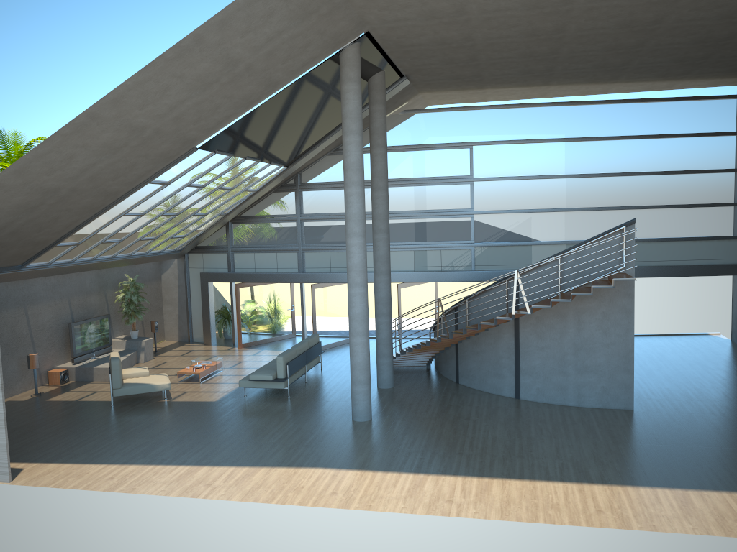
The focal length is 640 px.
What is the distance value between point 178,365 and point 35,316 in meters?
3.72

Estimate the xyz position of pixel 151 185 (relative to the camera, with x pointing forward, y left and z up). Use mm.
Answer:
(12771, 4342, 1807)

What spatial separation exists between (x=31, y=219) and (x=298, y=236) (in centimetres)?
833

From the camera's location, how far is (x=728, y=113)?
16842 mm

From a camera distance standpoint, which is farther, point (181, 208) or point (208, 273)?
point (208, 273)

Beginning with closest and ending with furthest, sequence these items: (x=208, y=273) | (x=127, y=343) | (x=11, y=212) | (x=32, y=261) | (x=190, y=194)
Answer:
1. (x=11, y=212)
2. (x=32, y=261)
3. (x=190, y=194)
4. (x=127, y=343)
5. (x=208, y=273)

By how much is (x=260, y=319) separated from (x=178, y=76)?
449 inches

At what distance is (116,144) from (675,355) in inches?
559

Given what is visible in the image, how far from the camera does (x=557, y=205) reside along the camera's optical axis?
17254 millimetres

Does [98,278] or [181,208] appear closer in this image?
[181,208]

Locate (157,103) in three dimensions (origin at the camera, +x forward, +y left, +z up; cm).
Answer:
(964, 318, 260)

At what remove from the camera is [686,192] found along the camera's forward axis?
56.0ft

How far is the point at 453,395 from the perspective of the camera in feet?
44.3

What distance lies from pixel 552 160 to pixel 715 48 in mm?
4737

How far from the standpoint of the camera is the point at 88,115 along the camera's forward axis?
29.0 feet

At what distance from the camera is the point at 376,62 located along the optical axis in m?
12.9

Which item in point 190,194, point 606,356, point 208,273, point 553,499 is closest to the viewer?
point 553,499

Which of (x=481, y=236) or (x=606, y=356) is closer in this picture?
(x=606, y=356)

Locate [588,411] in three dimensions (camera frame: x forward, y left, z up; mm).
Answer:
(12159, -4189, -2584)

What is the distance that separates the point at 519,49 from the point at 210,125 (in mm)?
6360

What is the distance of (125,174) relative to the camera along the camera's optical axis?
11598 millimetres

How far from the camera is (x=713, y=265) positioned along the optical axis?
16.9 metres

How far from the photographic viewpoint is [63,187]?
10.7 meters
